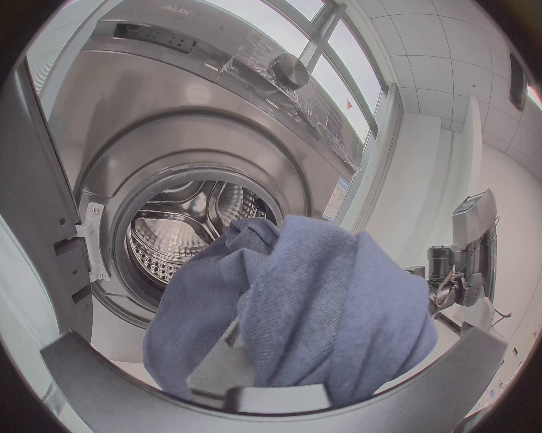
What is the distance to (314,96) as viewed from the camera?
201mm

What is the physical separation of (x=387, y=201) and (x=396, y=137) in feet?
3.408

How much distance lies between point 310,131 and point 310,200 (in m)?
0.137

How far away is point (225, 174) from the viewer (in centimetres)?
19.2

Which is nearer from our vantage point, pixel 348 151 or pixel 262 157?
pixel 262 157

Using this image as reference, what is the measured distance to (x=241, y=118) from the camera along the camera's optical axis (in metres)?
0.169

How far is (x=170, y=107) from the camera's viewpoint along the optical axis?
0.121 meters

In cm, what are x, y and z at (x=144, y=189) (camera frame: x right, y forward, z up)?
(-15.4, 14.3, 3.3)

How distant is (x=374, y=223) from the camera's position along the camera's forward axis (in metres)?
1.984

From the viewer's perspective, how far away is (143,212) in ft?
1.244

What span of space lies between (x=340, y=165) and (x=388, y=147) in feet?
7.336

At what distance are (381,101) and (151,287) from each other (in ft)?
9.355

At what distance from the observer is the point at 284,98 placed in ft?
0.575

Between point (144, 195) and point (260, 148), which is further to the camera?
point (260, 148)

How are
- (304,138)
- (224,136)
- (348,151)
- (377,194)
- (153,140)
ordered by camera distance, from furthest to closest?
1. (377,194)
2. (348,151)
3. (304,138)
4. (224,136)
5. (153,140)

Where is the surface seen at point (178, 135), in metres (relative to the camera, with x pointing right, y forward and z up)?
(-0.111, 0.144, 0.098)

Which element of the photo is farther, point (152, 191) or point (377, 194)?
point (377, 194)

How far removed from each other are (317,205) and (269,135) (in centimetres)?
18.6

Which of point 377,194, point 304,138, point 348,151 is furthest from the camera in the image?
point 377,194

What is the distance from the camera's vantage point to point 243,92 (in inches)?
5.90

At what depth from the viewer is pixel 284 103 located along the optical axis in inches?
7.12

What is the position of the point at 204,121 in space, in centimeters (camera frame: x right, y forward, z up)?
(-8.2, 15.1, 11.7)

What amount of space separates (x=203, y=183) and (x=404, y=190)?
2504 mm
